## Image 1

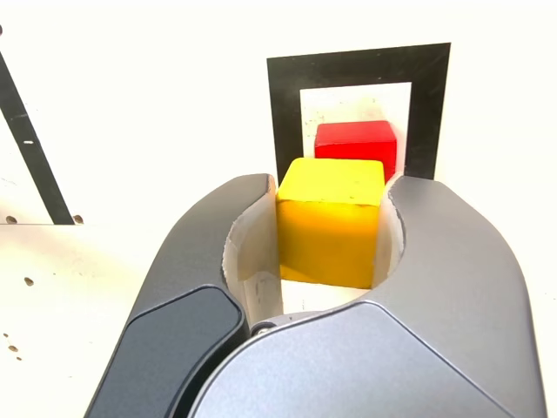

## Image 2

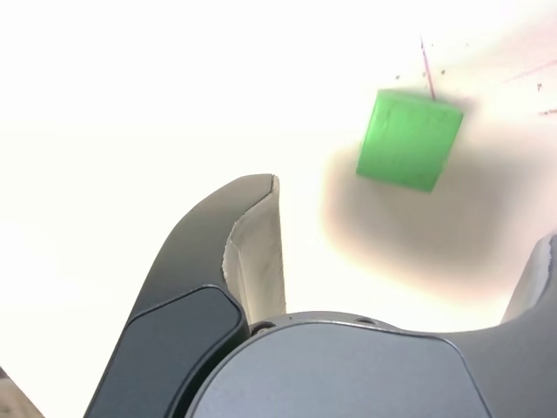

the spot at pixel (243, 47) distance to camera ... 194 millimeters
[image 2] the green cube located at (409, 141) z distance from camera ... 162 millimeters
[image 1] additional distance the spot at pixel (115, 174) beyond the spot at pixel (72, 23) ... 44 millimeters
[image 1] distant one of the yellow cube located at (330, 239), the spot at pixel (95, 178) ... The spot at pixel (95, 178)
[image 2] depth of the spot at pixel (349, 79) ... 186 millimeters
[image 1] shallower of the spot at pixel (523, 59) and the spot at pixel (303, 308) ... The spot at pixel (523, 59)
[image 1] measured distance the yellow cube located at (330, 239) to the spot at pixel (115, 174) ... 188 millimeters
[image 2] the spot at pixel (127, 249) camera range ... 289 millimeters
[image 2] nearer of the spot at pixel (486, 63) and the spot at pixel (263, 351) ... The spot at pixel (263, 351)
